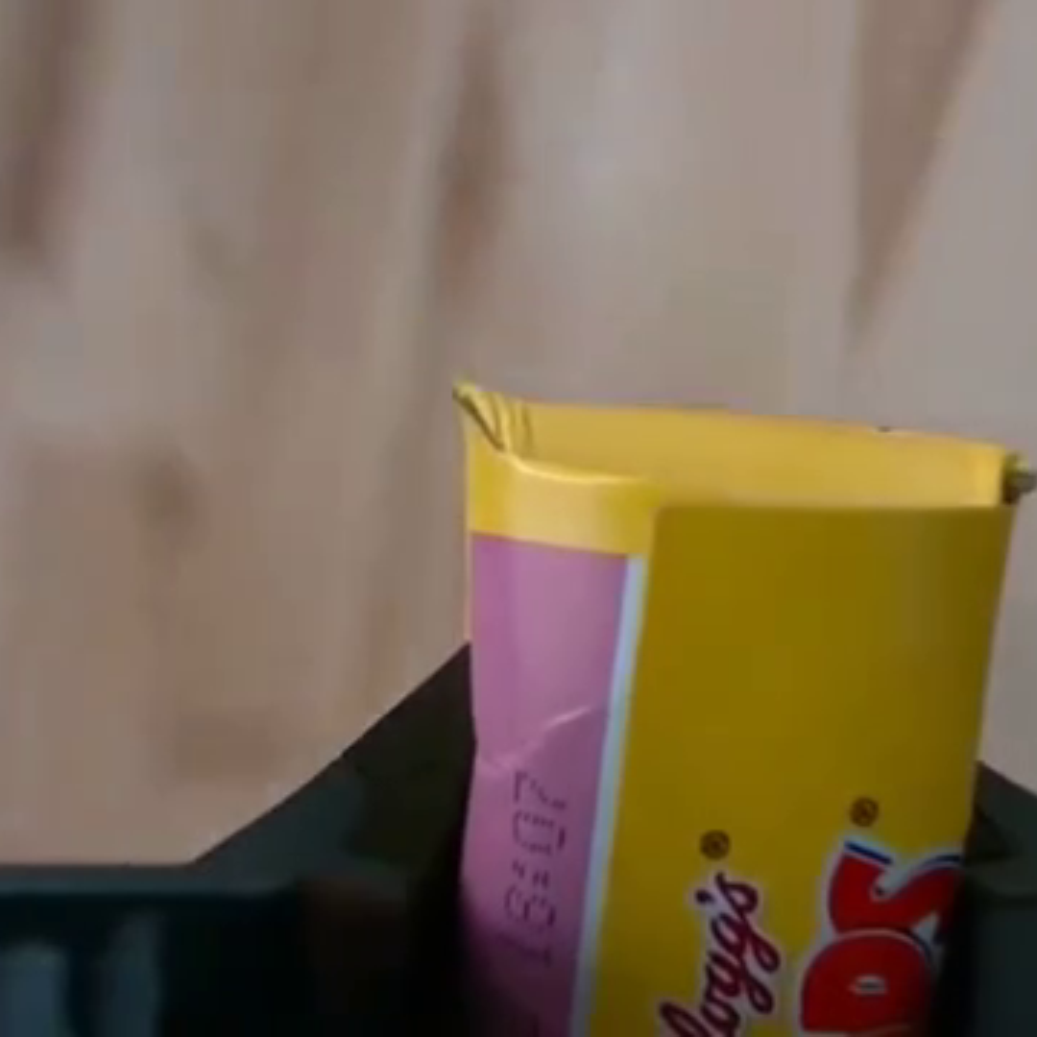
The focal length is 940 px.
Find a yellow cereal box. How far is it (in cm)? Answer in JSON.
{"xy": [779, 718], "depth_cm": 5.1}
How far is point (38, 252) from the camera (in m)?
0.220
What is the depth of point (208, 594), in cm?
22.2
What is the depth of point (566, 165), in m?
0.219
